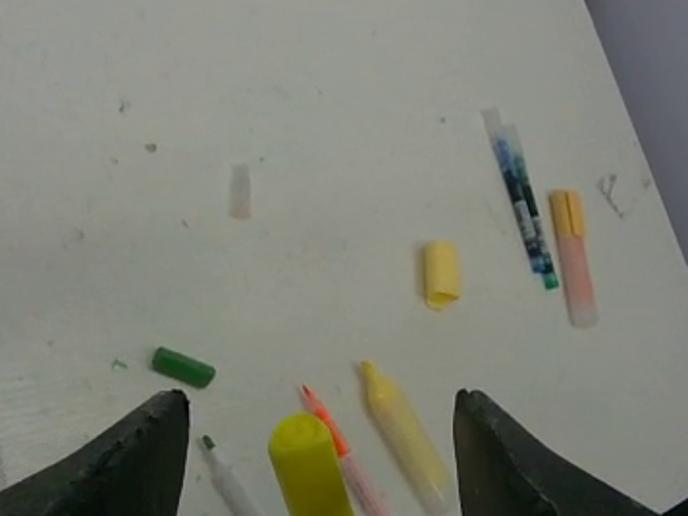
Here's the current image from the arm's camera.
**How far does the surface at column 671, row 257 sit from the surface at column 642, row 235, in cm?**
4.6 cm

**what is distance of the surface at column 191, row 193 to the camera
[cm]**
43.0 cm

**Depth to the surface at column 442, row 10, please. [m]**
0.634 m

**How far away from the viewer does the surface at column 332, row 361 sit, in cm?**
44.6 cm

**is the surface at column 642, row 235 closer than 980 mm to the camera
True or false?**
true

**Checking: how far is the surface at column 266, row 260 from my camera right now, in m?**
0.444 m

